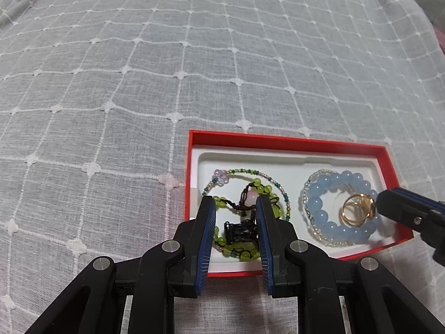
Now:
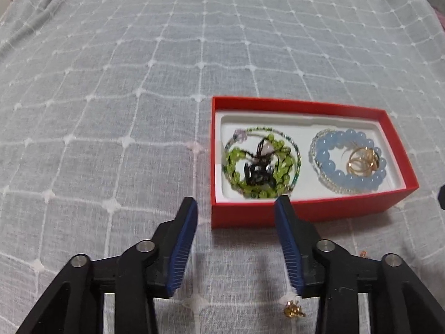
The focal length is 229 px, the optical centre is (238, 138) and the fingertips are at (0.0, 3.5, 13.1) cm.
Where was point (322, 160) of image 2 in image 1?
[313, 211]
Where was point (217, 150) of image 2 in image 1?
[193, 199]
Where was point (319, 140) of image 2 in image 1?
[311, 186]
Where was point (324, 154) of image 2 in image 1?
[316, 203]
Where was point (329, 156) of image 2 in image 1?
[321, 205]
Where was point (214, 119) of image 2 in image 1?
[190, 157]
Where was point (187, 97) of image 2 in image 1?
[162, 115]
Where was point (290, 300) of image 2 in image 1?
out of view
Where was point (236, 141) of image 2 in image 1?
[216, 185]
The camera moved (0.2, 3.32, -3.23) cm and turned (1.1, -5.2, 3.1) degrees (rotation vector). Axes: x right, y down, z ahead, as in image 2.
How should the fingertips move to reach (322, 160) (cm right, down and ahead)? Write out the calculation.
In image 1: (313, 211)
Lens distortion: small
Without the rotation = (313, 211) rotated by (-1.1, 5.2, -3.1) degrees = (342, 214)
Parallax in y = 214 - 160 = 54 px
Pixels from centre = 214 - 138 = 76 px
Depth = (focal length · move down - pixels from centre · move ahead) / parallax = (229 · 3.32 - 76 · (-3.23)) / 54 = (760.28 - (-245.48)) / 54 = 1005.76 / 54 = 18.6 cm
Right of the camera ≈ 7.1 cm
Down from the camera ≈ 1.9 cm
From the fingertips = (right, down, depth) - fingertips = (7.1, 1.9, 18.6) - (0.0, 3.5, 13.1) = (7.1, -1.6, 5.5) cm
Between the fingers? no
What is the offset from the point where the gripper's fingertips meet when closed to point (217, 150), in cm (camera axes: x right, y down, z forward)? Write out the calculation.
In image 1: (193, 199)
Lens distortion: small
Without the rotation = (193, 199) rotated by (-1.1, 5.2, -3.1) degrees = (218, 205)
Parallax in y = 205 - 150 = 55 px
Pixels from centre = 205 - 138 = 67 px
Depth = (focal length · move down - pixels from centre · move ahead) / parallax = (229 · 3.32 - 67 · (-3.23)) / 55 = (760.28 - (-216.41)) / 55 = 976.69 / 55 = 17.8 cm
Right of the camera = (x - centre x) · depth / focal length = (217 - 238) · 17.8 / 229 = -1.6 cm
Down from the camera = (y - centre y) · depth / focal length = (150 - 138) · 17.8 / 229 = 0.9 cm
From the fingertips = (right, down, depth) - fingertips = (-1.6, 0.9, 17.8) - (0.0, 3.5, 13.1) = (-1.6, -2.6, 4.7) cm
Between the fingers? no
